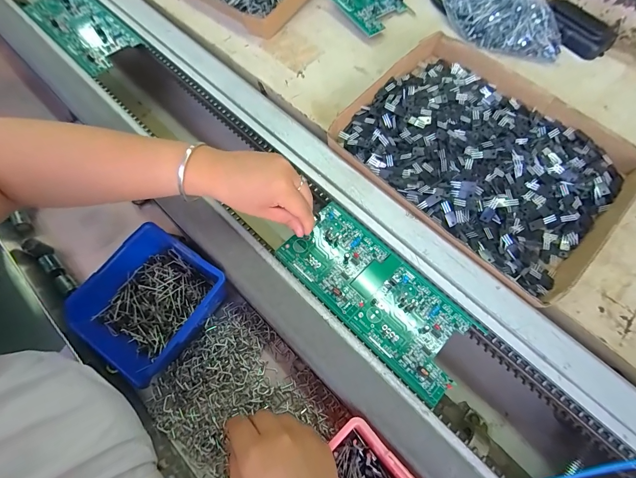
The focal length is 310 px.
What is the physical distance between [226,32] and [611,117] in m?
0.571

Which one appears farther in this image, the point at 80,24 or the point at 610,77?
the point at 80,24

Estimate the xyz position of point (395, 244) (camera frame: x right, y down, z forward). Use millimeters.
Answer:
(87, 7, 340)

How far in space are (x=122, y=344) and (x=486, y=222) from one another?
1.366 ft

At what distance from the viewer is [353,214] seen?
360 mm

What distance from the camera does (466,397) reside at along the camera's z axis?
0.372 m

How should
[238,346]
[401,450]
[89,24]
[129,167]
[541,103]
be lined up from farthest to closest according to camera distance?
[89,24] → [541,103] → [238,346] → [129,167] → [401,450]

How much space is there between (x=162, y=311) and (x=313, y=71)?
38.7 centimetres

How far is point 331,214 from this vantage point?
362 mm

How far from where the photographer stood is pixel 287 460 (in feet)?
0.705

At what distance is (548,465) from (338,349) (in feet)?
0.946

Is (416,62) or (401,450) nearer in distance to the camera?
(401,450)

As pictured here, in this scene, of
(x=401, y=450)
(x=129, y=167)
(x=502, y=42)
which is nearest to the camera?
(x=401, y=450)

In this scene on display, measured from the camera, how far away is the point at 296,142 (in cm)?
39.6

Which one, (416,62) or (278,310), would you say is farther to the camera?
(416,62)

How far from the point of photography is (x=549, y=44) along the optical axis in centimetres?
42.5

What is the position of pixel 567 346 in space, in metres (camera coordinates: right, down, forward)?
(0.241, 0.105, 0.288)

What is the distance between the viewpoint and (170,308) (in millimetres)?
346

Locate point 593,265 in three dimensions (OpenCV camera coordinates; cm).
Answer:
(31.2, 3.1, 34.0)

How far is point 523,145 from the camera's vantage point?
35.6 cm

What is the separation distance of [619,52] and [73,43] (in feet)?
2.688

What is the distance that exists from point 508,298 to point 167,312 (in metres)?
0.364

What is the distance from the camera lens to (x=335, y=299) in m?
0.320
